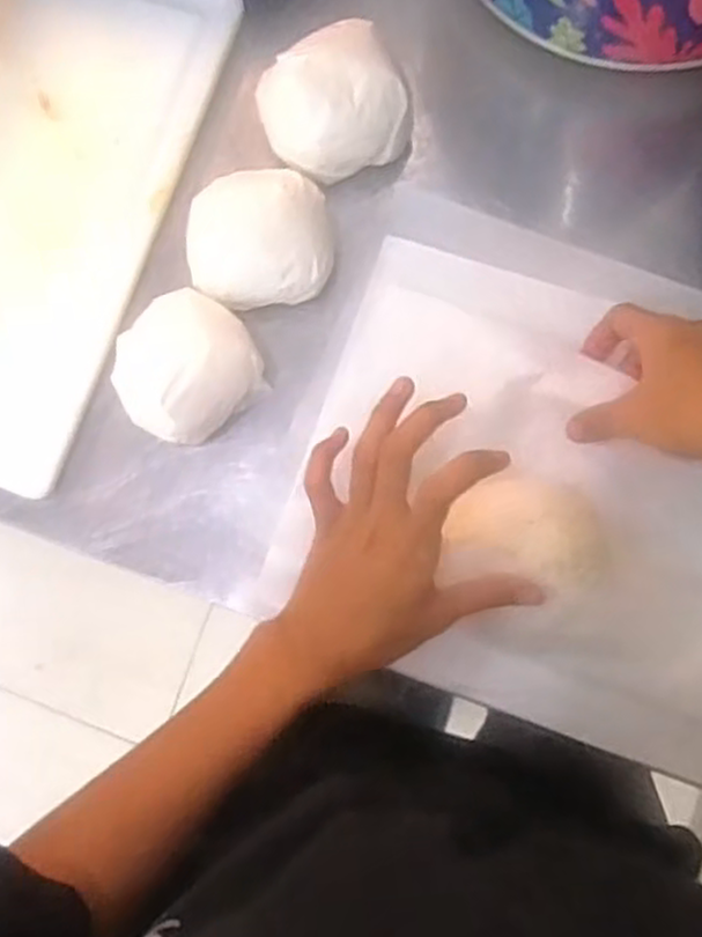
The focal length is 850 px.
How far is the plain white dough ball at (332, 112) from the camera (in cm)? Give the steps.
Endpoints: (323, 27), (384, 165)
Physical size ≈ 9.2 cm
Apparent size = √((384 − 323)² + (165 − 27)²) = 151 px
Depth = focal length × physical size / apparent size = 850 × 9.2 / 151 = 51.8 cm
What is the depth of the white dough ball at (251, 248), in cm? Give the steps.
Endpoints: (185, 239), (335, 239)
Physical size ≈ 9.0 cm
Apparent size = 335 − 185 = 150 px
Depth = focal length × physical size / apparent size = 850 × 9.0 / 150 = 51.0 cm
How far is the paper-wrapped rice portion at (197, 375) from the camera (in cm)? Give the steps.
Endpoints: (237, 316), (131, 422)
Physical size ≈ 9.0 cm
Apparent size = √((237 − 131)² + (422 − 316)²) = 150 px
Depth = focal length × physical size / apparent size = 850 × 9.0 / 150 = 51.0 cm
